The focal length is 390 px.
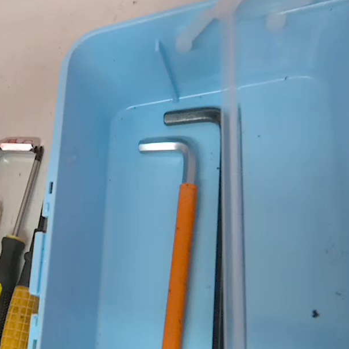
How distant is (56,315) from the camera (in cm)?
19.1

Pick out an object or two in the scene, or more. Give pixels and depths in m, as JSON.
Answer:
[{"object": "orange hex key", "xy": [174, 311], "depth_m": 0.229}, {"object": "black hex key", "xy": [192, 116], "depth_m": 0.276}, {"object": "tool kit", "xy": [107, 270], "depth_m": 0.255}]

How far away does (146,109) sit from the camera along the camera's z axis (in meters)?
0.29

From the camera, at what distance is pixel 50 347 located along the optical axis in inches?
7.16

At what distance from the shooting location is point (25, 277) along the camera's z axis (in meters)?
0.25

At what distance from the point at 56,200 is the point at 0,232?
0.381 feet

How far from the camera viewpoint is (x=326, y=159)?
25.4 centimetres

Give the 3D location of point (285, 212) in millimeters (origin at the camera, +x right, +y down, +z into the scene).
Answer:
(61, 23, 247)

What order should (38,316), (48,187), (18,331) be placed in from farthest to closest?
(18,331), (48,187), (38,316)

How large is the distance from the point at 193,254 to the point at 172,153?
0.223 ft

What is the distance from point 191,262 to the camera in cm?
24.6

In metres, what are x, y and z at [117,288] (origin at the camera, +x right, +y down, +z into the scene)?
(-0.038, 0.071, 0.249)

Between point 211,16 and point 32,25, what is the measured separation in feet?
0.70

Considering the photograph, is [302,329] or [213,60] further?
[213,60]

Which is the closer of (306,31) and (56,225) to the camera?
(56,225)

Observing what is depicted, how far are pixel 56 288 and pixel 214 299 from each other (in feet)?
0.31

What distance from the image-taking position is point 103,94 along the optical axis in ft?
0.89

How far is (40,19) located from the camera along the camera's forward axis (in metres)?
0.36
